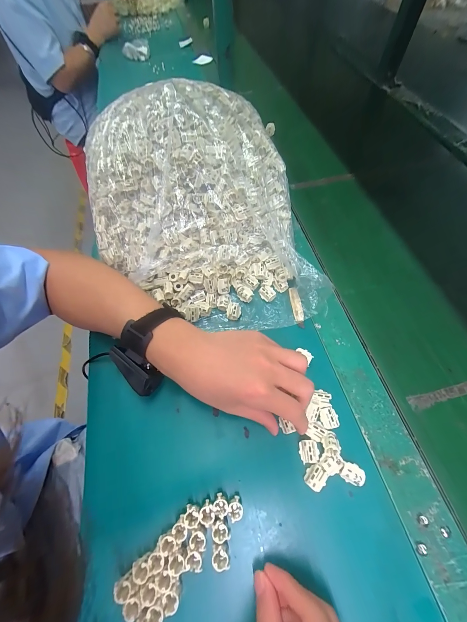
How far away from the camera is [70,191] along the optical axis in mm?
1324

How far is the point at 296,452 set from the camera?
276 mm

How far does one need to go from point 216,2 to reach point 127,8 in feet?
2.06

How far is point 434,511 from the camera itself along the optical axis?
249 mm

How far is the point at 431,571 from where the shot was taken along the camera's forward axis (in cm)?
22.9

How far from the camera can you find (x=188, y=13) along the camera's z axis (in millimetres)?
887

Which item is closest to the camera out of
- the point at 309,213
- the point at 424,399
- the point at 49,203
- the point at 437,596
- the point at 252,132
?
the point at 437,596

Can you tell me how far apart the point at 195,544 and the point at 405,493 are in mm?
210

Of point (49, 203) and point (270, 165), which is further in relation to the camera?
point (49, 203)

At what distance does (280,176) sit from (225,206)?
9.4 cm

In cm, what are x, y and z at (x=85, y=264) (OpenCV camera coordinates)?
(-19.6, -6.1, 34.0)

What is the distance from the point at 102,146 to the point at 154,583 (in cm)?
49.7

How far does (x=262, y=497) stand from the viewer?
0.864 ft

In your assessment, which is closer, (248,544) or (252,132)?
(248,544)

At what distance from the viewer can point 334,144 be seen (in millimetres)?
1028

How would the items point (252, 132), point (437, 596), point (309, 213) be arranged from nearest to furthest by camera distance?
1. point (437, 596)
2. point (252, 132)
3. point (309, 213)

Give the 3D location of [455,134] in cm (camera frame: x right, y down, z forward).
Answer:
(46.9, -37.3, 54.2)

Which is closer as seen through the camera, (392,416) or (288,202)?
(392,416)

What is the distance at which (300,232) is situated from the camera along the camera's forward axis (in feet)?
1.41

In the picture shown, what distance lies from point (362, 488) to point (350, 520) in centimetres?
3.1

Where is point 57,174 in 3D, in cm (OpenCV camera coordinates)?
(-85.0, -65.9, 123.9)

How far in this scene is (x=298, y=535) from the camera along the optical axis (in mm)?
248

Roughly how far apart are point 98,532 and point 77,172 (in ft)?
4.68
